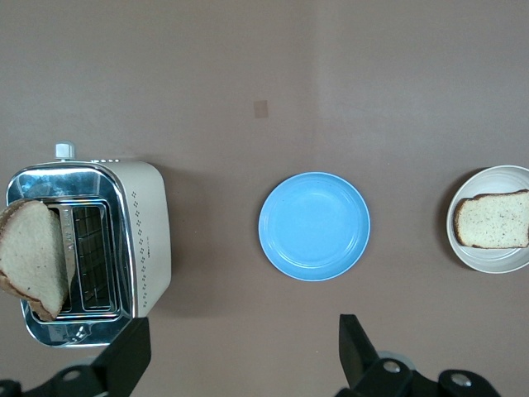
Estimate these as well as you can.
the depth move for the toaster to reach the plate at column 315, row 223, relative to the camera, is farther
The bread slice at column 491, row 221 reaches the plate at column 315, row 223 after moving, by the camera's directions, 13 inches left, 0 inches down and 0 inches forward.
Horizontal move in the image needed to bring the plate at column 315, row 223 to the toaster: left.
